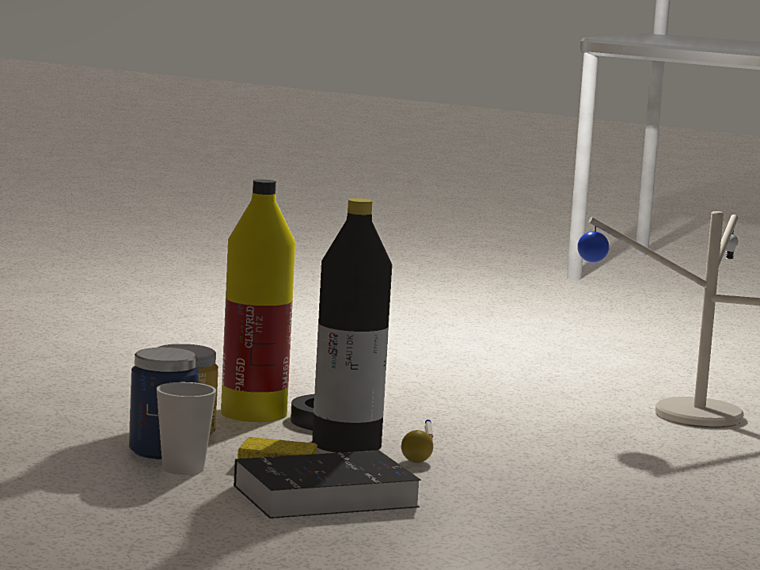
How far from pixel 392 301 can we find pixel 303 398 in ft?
2.716

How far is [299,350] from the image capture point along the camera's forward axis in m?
2.870

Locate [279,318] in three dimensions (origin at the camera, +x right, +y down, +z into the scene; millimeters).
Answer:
(-130, 44, 2428)

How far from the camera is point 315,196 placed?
14.784 feet

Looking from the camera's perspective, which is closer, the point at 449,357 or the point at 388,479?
the point at 388,479

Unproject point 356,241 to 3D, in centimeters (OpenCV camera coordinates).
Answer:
(-2.9, -5.4, 228.8)

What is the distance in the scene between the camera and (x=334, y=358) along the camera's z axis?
2303 millimetres

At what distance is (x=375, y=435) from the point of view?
2.334 metres

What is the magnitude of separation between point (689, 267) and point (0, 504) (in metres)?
2.069

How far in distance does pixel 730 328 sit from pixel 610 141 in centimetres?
298.1

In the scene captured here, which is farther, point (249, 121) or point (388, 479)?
point (249, 121)

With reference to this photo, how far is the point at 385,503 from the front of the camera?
6.905ft

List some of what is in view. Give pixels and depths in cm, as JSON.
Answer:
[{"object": "cup", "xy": [184, 425], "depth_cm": 217.5}]

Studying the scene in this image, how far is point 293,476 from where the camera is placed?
2.100 meters

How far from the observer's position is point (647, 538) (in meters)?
2.056

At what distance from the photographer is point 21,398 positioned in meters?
2.493

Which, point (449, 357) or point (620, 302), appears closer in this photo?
point (449, 357)

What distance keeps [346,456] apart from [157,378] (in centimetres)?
24.5
